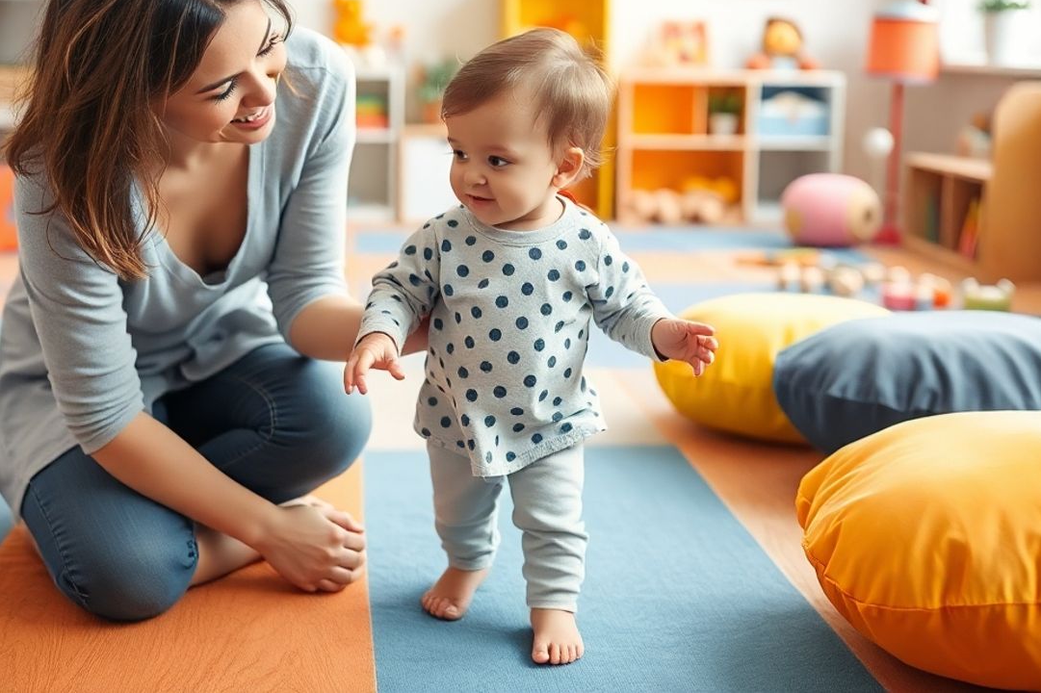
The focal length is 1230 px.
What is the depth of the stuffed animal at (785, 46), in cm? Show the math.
Endpoints: (745, 65), (817, 65)
True size ≈ 29.0 cm
Size in the image = 817 - 745 = 72 px
Depth = focal length × true size / size in the image = 1230 × 29.0 / 72 = 495.4 cm
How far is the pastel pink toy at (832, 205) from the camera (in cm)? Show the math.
Endpoints: (781, 209), (882, 209)
True size ≈ 34.1 cm
Size in the image = 882 - 781 = 101 px
Depth = focal length × true size / size in the image = 1230 × 34.1 / 101 = 415.3 cm
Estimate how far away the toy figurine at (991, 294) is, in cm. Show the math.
Endpoints: (960, 293), (1013, 296)
True size ≈ 12.5 cm
Size in the image = √((1013 - 960)² + (296 - 293)²) = 53 px
Depth = focal length × true size / size in the image = 1230 × 12.5 / 53 = 290.1 cm
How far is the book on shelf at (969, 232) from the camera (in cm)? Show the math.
Endpoints: (975, 197), (968, 258)
True size ≈ 19.0 cm
Size in the image = √((975 - 968)² + (258 - 197)²) = 61 px
Depth = focal length × true size / size in the image = 1230 × 19.0 / 61 = 383.1 cm
